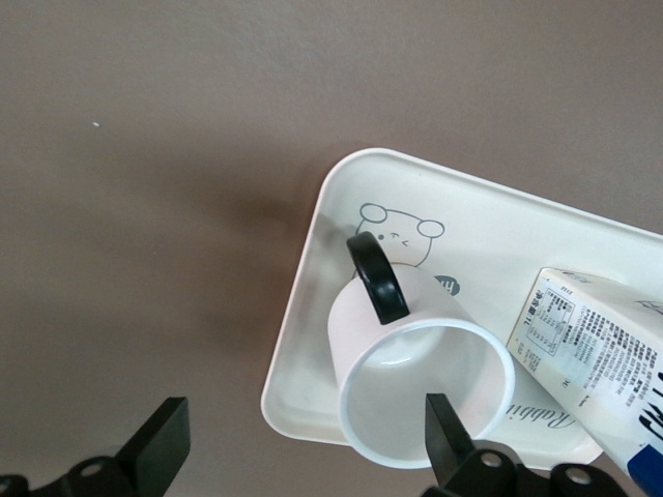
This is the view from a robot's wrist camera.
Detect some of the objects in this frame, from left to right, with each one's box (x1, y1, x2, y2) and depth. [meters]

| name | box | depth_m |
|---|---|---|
| white tray | [261, 149, 663, 469] | 0.278 |
| white mug | [328, 232, 515, 469] | 0.195 |
| white milk carton | [508, 268, 663, 495] | 0.239 |

